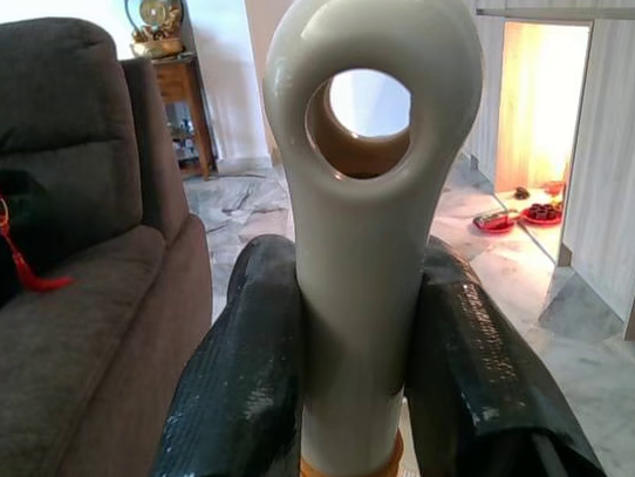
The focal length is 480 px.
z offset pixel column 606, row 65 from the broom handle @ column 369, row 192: 51.6 inches
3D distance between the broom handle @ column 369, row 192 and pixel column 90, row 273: 35.9 inches
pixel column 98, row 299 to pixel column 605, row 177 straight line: 54.8 inches
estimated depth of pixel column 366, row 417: 3.5 inches
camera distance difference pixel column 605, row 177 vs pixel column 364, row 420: 52.2 inches
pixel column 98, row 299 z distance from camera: 32.8 inches
